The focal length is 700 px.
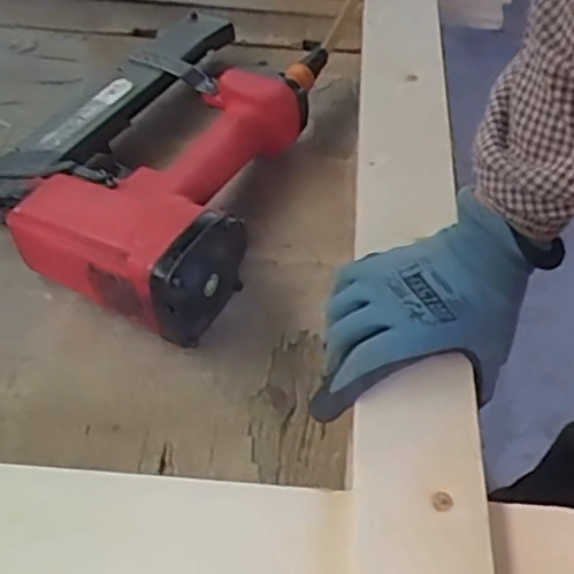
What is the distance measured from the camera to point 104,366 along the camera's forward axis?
0.479 m

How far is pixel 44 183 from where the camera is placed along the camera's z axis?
511 mm

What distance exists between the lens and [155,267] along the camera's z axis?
17.05 inches

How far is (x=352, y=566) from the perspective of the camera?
34.9 centimetres

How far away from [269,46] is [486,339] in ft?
1.476

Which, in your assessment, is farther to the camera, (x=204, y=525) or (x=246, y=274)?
(x=246, y=274)

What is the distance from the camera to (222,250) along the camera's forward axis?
465 millimetres

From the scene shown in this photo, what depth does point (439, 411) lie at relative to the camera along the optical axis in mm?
394

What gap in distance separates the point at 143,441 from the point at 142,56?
35.0 centimetres

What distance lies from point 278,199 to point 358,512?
0.289 meters

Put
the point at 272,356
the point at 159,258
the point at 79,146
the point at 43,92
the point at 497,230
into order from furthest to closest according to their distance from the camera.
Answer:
the point at 43,92 → the point at 79,146 → the point at 272,356 → the point at 159,258 → the point at 497,230

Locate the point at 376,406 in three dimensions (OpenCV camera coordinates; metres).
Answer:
(0.052, 0.069, 0.396)

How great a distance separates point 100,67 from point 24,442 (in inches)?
15.75

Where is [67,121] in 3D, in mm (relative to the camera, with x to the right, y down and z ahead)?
(-173, -130, 568)

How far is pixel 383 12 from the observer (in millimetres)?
672

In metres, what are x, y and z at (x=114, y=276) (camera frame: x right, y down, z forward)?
(-0.110, -0.006, 0.455)

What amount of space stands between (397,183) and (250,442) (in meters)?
0.226

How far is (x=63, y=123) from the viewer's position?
1.868 feet

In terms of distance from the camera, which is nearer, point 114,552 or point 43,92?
point 114,552

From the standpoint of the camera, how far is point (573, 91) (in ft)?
1.101

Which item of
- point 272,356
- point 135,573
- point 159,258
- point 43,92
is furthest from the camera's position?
point 43,92

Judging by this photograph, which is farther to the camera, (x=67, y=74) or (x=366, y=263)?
(x=67, y=74)

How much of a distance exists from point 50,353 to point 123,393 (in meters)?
0.064
